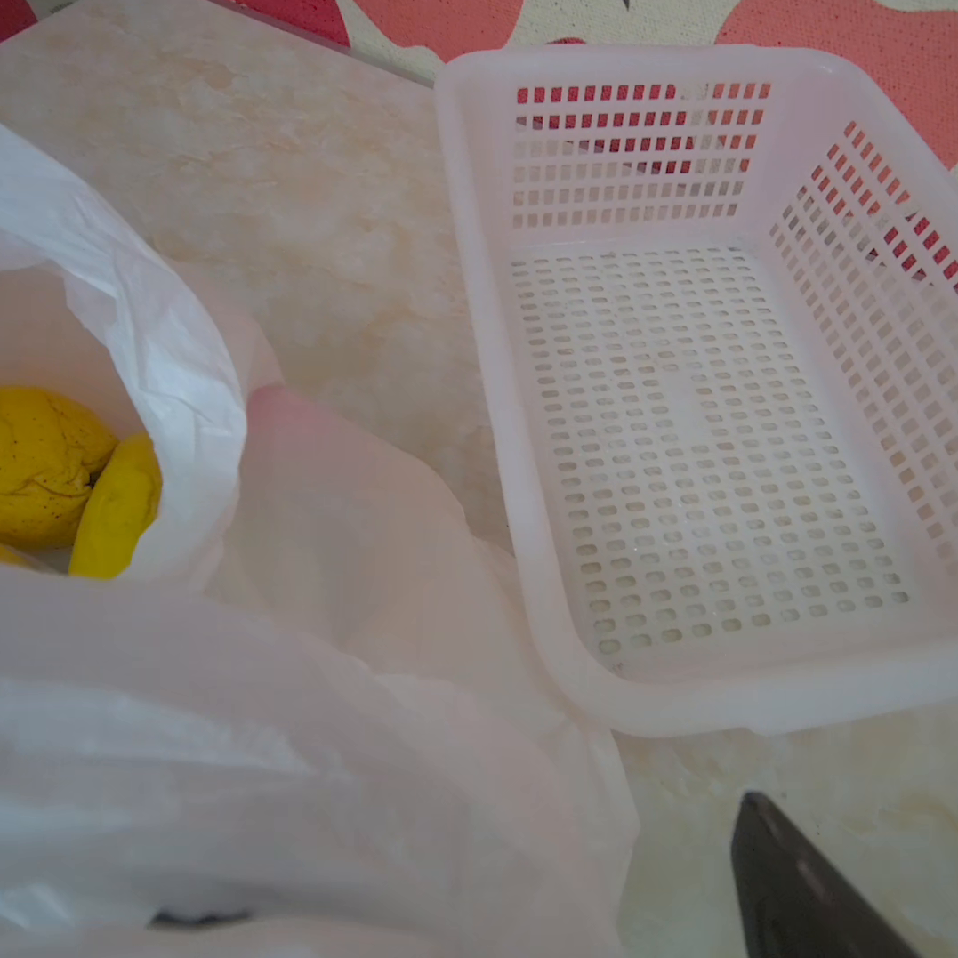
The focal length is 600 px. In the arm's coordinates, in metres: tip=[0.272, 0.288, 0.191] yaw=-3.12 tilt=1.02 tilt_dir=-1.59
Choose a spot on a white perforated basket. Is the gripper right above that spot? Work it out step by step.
White perforated basket: at (849, 505)
Where the gripper would land: (474, 859)
Gap right in the image ≈ 0.207 m
Gap up in the image ≈ 0.159 m
Image right, in the arm's axes = (cos(yaw), sin(yaw)) = (cos(-3.12), sin(-3.12)) = (-1.000, -0.022)
Image up, in the arm's axes = (-sin(yaw), cos(yaw)) = (0.022, -1.000)
Move = gap right · image right + gap up · image up = 0.207 · (-1.000, -0.022) + 0.159 · (0.022, -1.000) = (-0.204, -0.164) m
New position = tip + move = (0.272, 0.288) + (-0.204, -0.164) = (0.068, 0.124) m
Distance to move = √((-0.204)² + (-0.164)²) = 0.262 m
Lined up (within 0.02 m)? 0.262 ≥ 0.02, so no
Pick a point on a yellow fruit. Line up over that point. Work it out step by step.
Yellow fruit: at (12, 450)
Where the gripper would land: (474, 859)
Gap right in the image ≈ -0.192 m
Gap up in the image ≈ 0.135 m
Image right, in the arm's axes = (cos(yaw), sin(yaw)) = (cos(-3.12), sin(-3.12)) = (-1.000, -0.022)
Image up, in the arm's axes = (-sin(yaw), cos(yaw)) = (0.022, -1.000)
Move = gap right · image right + gap up · image up = -0.192 · (-1.000, -0.022) + 0.135 · (0.022, -1.000) = (0.195, -0.131) m
New position = tip + move = (0.272, 0.288) + (0.195, -0.131) = (0.467, 0.157) m
Distance to move = √(0.195² + (-0.131)²) = 0.235 m
Lined up to begin with (within 0.02 m)? 0.235 ≥ 0.02, so no
